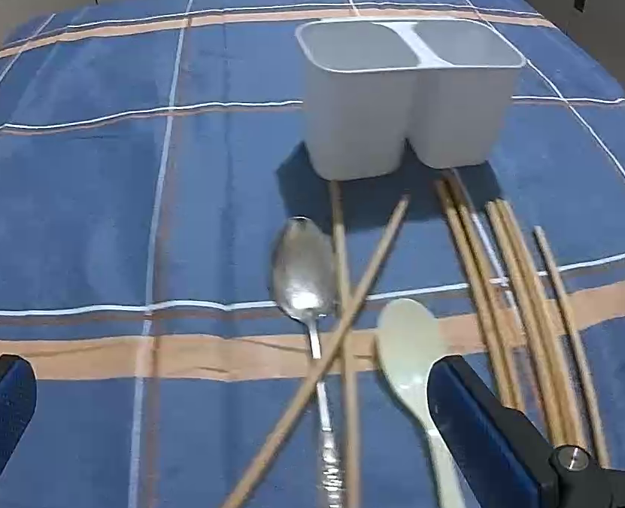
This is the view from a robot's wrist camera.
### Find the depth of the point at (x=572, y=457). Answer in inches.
The point at (x=572, y=457) sits about 2.9 inches away.

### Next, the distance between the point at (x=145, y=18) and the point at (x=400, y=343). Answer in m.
They're about 0.516 meters apart.

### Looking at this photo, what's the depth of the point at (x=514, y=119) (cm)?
Looks like 39.1 centimeters.

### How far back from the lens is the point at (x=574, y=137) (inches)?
15.0 inches from the camera.

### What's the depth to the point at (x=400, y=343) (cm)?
About 23.5 centimeters.

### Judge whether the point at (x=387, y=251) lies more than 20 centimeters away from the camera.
Yes

